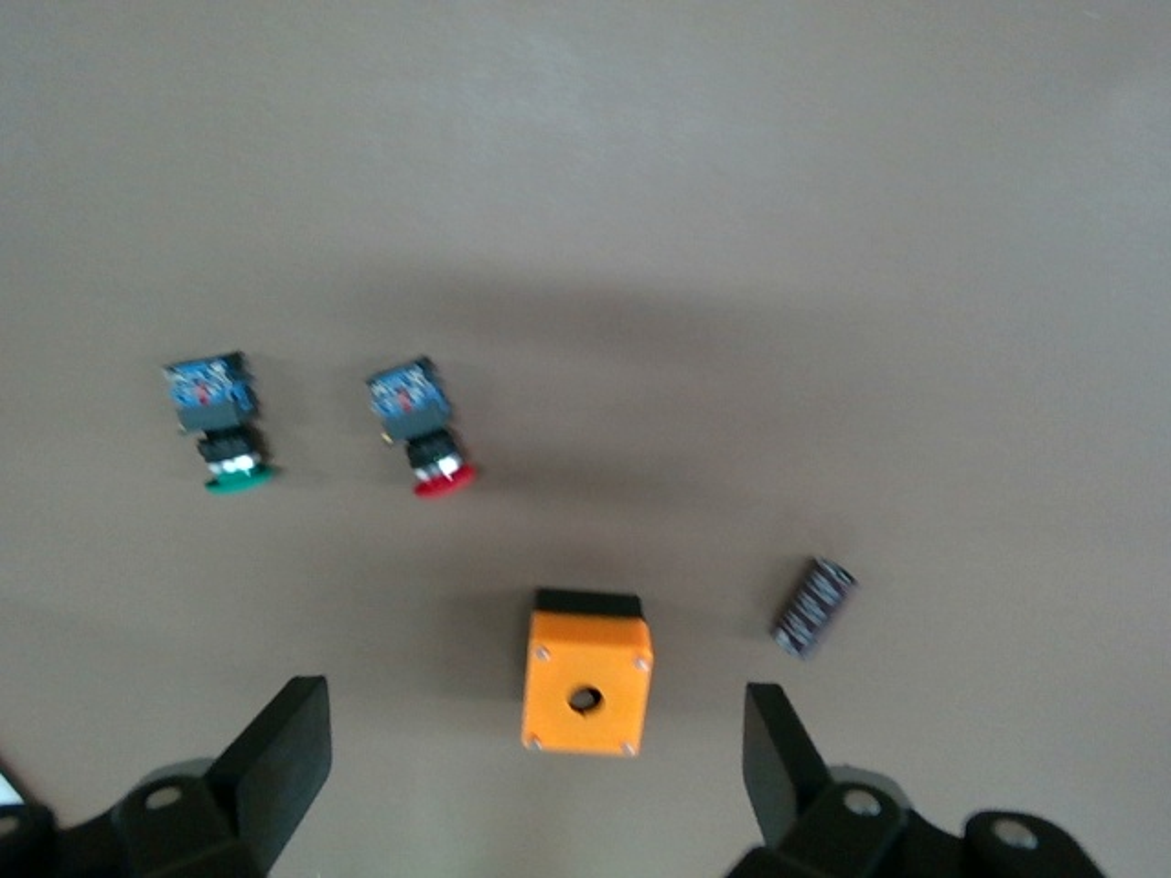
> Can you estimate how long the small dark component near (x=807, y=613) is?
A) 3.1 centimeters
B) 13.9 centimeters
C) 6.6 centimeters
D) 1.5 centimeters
C) 6.6 centimeters
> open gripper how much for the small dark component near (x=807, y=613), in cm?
2.8 centimeters
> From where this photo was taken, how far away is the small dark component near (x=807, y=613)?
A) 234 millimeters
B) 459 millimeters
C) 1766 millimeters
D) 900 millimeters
B) 459 millimeters
